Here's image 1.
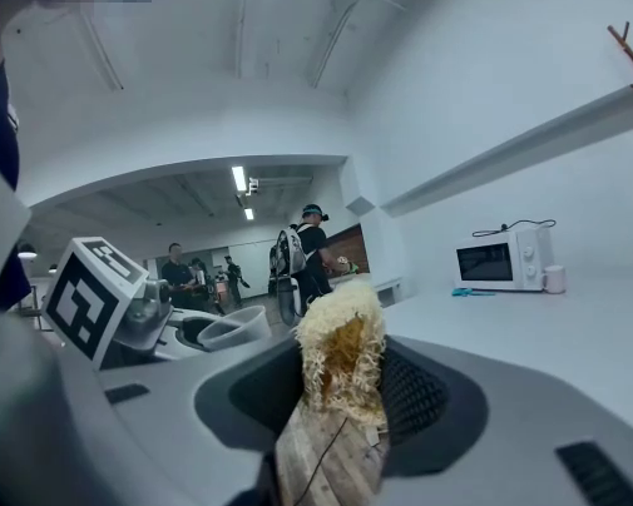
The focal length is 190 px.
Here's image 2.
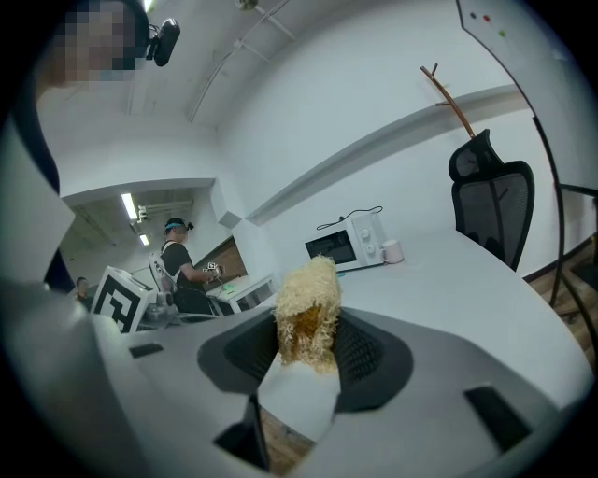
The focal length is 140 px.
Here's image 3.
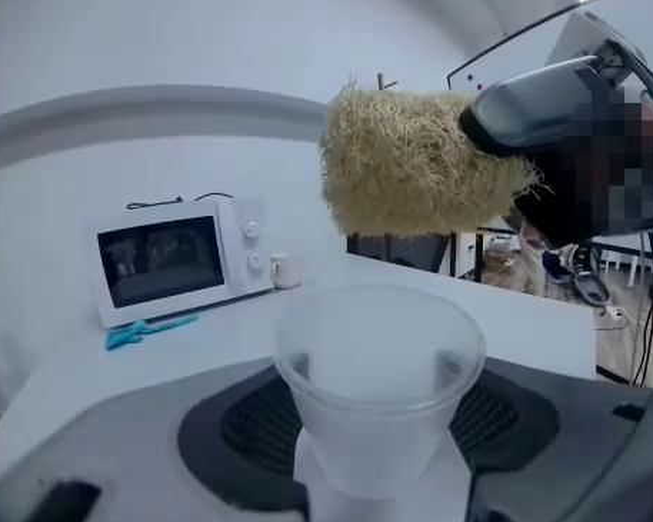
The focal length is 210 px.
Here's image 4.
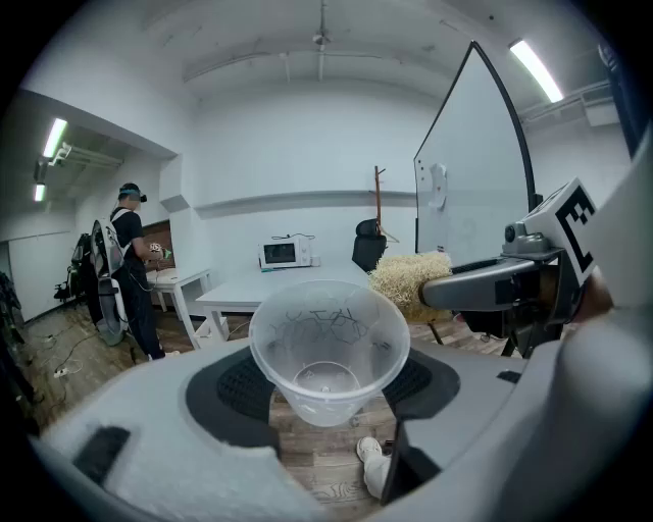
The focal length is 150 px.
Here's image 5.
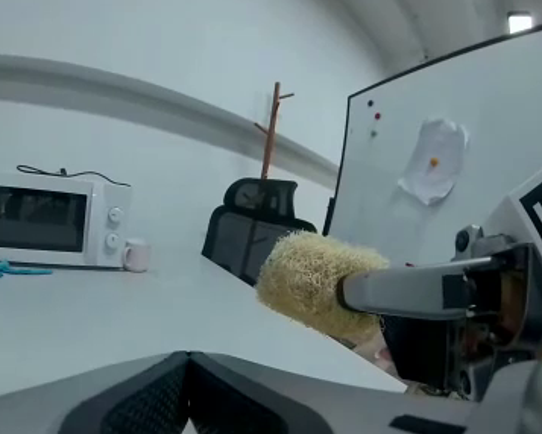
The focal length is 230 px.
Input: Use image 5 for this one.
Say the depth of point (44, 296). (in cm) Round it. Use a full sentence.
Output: The camera is separated from point (44, 296) by 29 cm.
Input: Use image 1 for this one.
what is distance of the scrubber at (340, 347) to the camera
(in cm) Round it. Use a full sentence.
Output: The scrubber at (340, 347) has a depth from the camera of 9 cm.
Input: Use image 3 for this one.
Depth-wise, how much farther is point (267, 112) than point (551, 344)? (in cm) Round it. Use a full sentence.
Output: Depth-wise, point (267, 112) exceeds point (551, 344) by 72 cm.
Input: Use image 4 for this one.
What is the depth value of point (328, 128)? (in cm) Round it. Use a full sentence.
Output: The image puts point (328, 128) at a depth of 140 cm.
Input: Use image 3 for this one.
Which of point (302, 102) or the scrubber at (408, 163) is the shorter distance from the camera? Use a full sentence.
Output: Comparing point (302, 102) and the scrubber at (408, 163), the smaller distance from the camera belongs to the scrubber at (408, 163).
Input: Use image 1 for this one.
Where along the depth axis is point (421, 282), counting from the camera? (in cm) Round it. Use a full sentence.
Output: The camera depth at point (421, 282) is 162 cm.
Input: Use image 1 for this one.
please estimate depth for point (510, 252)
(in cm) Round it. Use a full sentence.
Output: The estimated depth of point (510, 252) from the camera is 52 cm.
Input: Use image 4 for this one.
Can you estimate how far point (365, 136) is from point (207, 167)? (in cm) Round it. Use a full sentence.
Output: As the crow flies, point (207, 167) to point (365, 136) is 185 cm.
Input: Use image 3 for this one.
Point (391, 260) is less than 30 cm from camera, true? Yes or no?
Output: no
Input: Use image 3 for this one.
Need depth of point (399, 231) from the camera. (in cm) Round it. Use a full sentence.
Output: The range from the camera to point (399, 231) is 8 cm.
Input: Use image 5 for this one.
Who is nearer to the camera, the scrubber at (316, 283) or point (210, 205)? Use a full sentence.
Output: Looking at the scrubber at (316, 283) and point (210, 205), the camera sits closer to the scrubber at (316, 283).
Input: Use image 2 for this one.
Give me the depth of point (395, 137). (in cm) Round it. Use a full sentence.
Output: The camera's distance to point (395, 137) comes out to 76 cm.
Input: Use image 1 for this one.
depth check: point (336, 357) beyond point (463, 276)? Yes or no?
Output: no
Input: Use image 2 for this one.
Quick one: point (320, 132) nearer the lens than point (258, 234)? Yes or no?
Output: yes
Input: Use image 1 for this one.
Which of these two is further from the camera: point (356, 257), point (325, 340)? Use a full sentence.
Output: As for point (356, 257) and point (325, 340), the farther away is point (356, 257).
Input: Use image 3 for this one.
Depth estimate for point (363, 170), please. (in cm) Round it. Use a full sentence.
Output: Point (363, 170) is at a depth of 7 cm.
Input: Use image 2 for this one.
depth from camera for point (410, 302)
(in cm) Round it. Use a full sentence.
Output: Relative to the camera, point (410, 302) sits at a depth of 30 cm.
